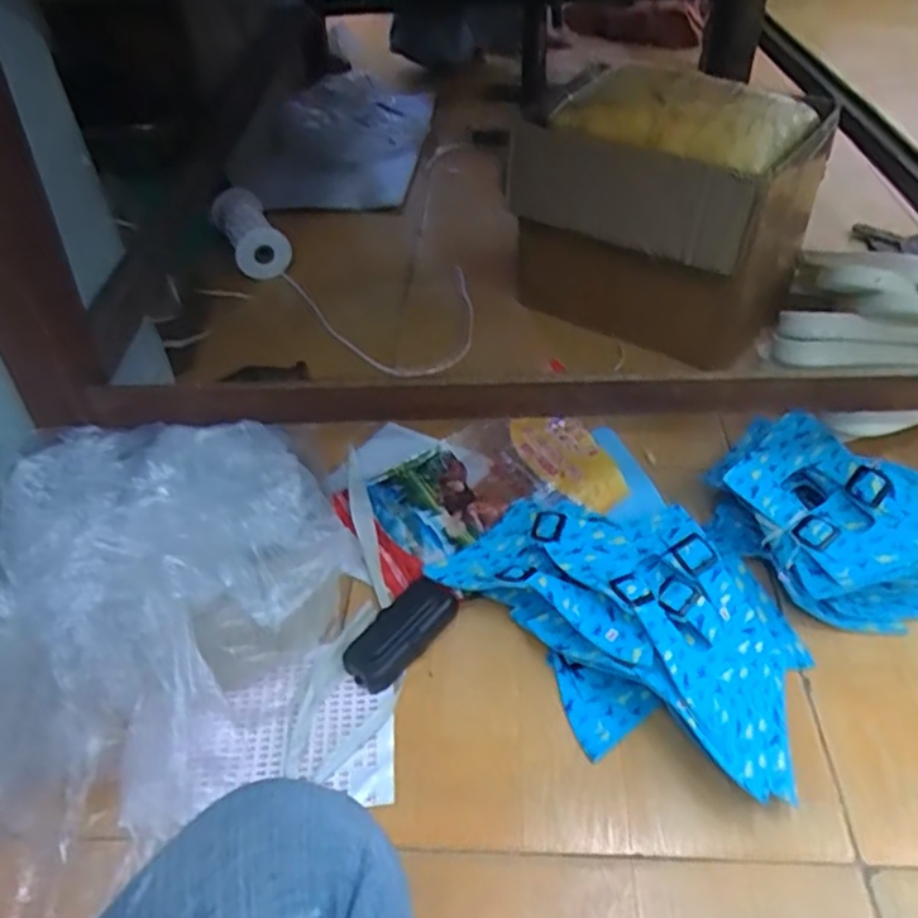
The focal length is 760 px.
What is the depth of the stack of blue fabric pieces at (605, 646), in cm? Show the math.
Edges: (522, 499), (794, 804)
Actual span ≈ 35.4 cm
Span in pixels = √((794 - 522)² + (804 - 499)²) = 409 px
Depth = focal length · actual span / span in pixels = 760 · 35.4 / 409 = 65.8 cm
